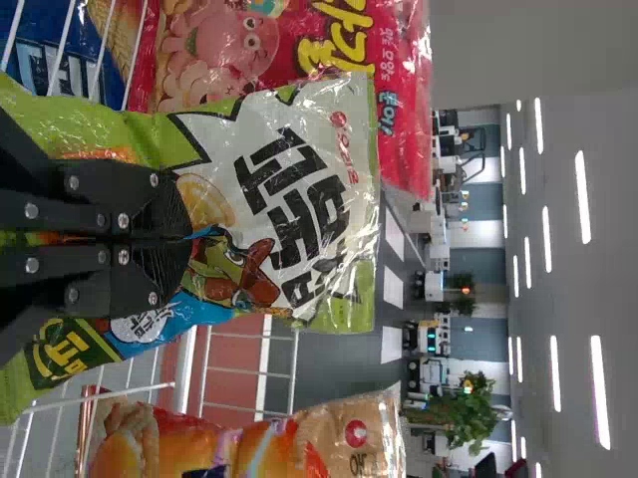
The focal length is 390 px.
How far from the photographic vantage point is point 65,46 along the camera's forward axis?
277 millimetres

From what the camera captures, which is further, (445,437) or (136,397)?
(445,437)

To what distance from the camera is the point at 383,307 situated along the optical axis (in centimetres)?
586.1

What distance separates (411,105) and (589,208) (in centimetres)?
538.4

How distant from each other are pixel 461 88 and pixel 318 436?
212.8cm

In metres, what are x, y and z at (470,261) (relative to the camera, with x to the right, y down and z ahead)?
(3.112, 0.528, 8.332)

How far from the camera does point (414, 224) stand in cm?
773.6

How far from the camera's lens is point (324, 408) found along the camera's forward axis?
234 mm

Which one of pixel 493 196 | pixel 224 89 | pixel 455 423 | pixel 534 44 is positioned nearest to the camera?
pixel 224 89

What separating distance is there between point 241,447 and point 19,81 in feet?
0.931

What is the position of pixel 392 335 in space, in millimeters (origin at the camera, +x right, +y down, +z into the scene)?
(1124, 1615, 6421)

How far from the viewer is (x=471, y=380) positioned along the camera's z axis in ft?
25.172

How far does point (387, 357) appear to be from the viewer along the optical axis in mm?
6036

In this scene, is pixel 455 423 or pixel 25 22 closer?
pixel 25 22

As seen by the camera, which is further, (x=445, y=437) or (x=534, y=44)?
(x=445, y=437)

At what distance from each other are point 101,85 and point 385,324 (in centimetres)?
597.8

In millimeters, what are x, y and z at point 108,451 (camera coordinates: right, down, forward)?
(-126, 127, 228)

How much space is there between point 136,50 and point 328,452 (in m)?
0.299

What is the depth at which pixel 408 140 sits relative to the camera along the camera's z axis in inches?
10.89

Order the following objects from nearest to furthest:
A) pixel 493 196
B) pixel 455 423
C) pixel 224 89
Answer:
pixel 224 89
pixel 455 423
pixel 493 196

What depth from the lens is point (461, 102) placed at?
2.132 metres

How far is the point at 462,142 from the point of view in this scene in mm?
8645

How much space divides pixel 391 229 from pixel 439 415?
352.2 cm
